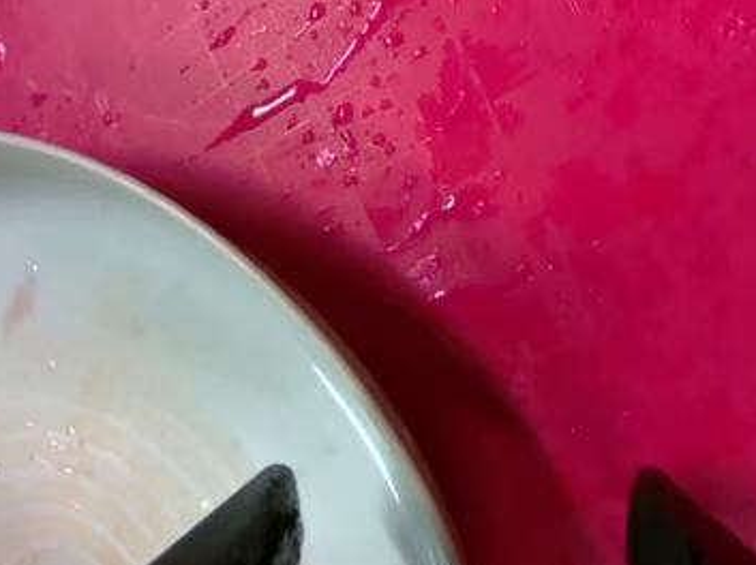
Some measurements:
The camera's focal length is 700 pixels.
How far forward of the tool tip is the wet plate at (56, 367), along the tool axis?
approx. 3 centimetres

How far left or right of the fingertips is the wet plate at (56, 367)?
left: 7 centimetres

